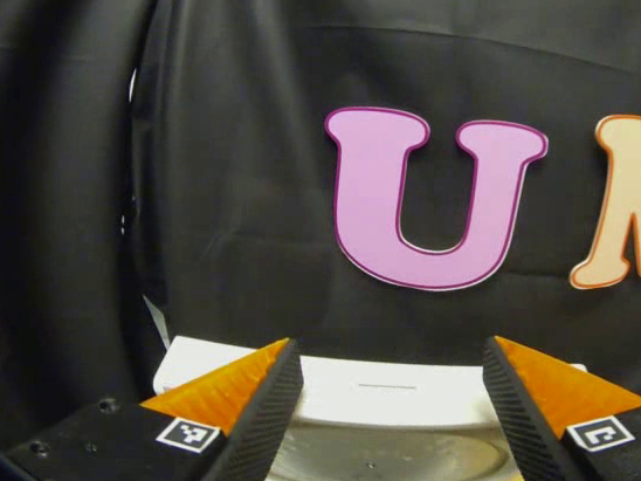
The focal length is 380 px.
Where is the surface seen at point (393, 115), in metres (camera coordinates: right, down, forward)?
(0.092, -0.184, 0.452)

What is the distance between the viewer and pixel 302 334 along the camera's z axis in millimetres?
557

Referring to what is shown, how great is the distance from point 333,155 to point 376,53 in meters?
0.169

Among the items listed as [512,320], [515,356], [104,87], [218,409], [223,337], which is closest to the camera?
[218,409]

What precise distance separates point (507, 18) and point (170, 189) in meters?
0.523

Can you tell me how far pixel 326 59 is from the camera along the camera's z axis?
17.92 inches

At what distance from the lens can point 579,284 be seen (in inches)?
17.58

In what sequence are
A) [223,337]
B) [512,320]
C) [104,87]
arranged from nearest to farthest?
[104,87]
[512,320]
[223,337]

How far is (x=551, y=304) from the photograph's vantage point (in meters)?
0.472

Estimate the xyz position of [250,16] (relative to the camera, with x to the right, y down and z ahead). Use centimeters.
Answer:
(-11.9, -35.5, 44.5)

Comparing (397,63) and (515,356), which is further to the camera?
(397,63)

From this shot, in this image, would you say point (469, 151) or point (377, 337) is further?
point (377, 337)

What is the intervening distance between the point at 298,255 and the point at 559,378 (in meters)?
0.442

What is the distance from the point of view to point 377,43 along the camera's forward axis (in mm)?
428

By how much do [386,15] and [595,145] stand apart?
35.2cm

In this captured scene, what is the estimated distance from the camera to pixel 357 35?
0.432m

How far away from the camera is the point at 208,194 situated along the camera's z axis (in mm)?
485

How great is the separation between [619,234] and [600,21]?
355mm

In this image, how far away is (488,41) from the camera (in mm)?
381

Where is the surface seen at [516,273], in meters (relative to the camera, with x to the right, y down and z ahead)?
(0.268, 0.061, 0.469)

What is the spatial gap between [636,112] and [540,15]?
207 mm

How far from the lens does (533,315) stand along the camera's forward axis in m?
0.484

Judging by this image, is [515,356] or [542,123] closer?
[515,356]
